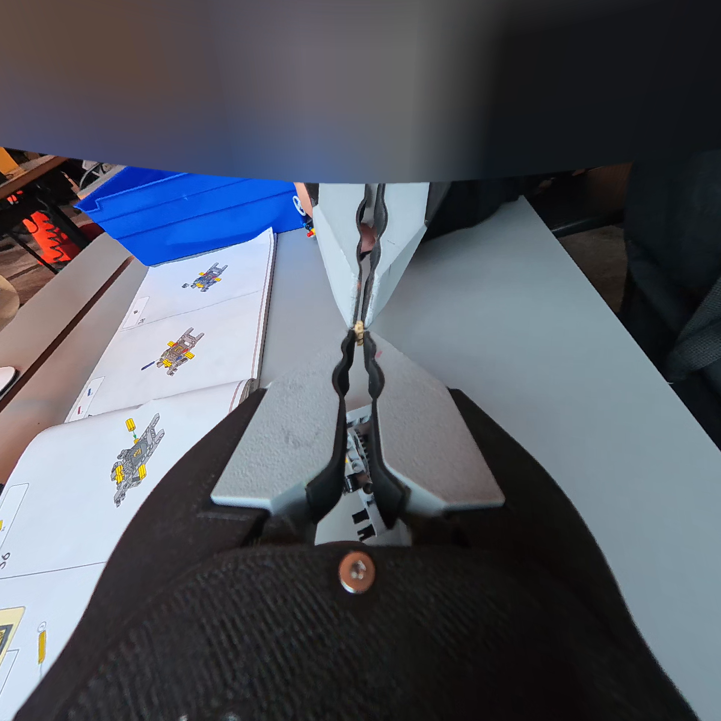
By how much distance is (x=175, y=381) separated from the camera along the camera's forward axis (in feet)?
0.907

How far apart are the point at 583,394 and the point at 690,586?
9.4 centimetres

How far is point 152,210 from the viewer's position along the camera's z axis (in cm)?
39.4

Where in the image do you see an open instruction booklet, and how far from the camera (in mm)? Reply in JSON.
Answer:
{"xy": [202, 312], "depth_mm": 340}

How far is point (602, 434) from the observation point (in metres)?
0.169

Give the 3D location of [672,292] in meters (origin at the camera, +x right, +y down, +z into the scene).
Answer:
(0.206, -0.045, 0.199)

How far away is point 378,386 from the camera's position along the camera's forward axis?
0.336 feet

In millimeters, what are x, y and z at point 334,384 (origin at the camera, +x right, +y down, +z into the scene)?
(-8, 8, 98)

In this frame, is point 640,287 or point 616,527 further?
point 640,287

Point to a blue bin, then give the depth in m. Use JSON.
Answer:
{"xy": [187, 218], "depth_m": 0.405}

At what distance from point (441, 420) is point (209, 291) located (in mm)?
364

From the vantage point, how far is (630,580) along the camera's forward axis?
0.130 metres

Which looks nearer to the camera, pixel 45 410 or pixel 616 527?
pixel 616 527

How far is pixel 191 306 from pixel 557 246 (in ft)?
1.269

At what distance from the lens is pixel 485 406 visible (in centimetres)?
19.6

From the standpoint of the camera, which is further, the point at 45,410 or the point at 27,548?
the point at 45,410

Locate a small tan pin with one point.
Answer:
(359, 327)

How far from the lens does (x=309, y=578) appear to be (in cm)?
4.9

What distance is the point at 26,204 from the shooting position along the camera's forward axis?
4.947 ft

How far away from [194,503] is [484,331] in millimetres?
221
